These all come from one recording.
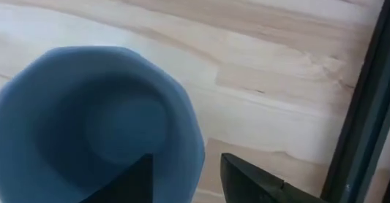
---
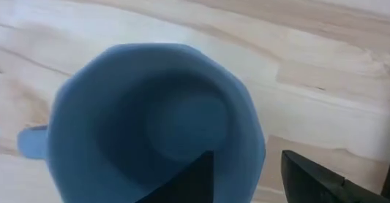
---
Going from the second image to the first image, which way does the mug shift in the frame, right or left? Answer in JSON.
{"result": "left"}

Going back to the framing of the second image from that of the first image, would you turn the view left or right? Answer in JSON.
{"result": "left"}

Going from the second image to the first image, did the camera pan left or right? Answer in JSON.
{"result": "right"}

